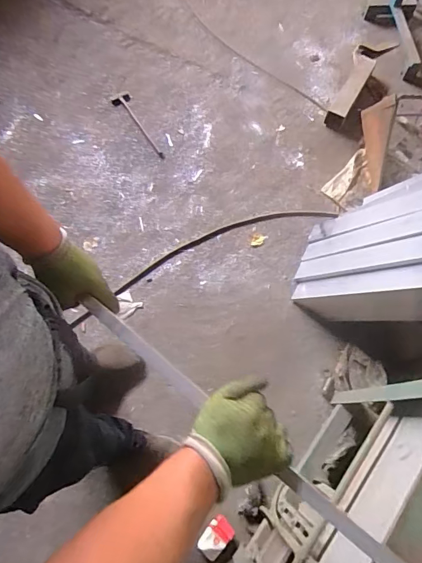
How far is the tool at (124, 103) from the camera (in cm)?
178.0
